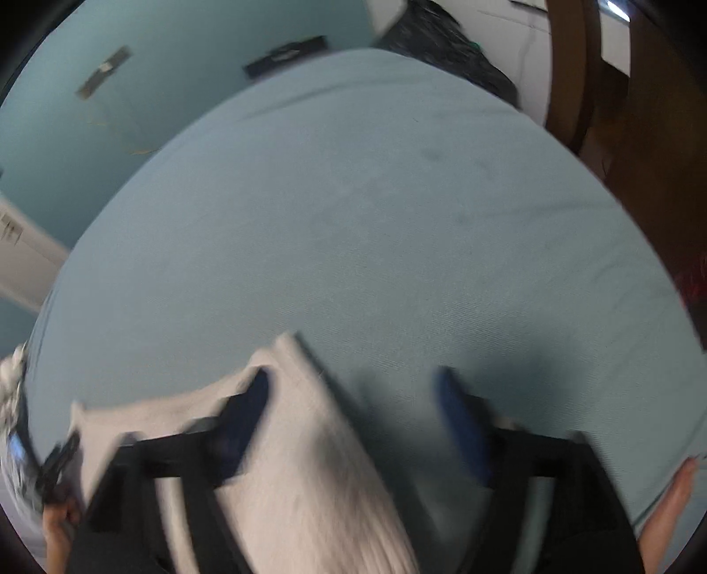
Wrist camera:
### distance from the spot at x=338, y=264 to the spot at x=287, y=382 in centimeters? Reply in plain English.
Between the spot at x=338, y=264 and the spot at x=287, y=382, the distance is 9.3 centimeters.

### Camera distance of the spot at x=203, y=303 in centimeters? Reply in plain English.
The spot at x=203, y=303 lies at roughly 22.1 centimeters from the camera.

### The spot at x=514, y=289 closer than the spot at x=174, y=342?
yes

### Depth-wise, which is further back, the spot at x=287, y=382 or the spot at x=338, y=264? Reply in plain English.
Comparing the spot at x=287, y=382 with the spot at x=338, y=264, the object at greater depth is the spot at x=338, y=264.

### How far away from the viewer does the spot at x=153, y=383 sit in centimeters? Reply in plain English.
Relative to the camera, the spot at x=153, y=383 sits at a depth of 20.3 centimeters.

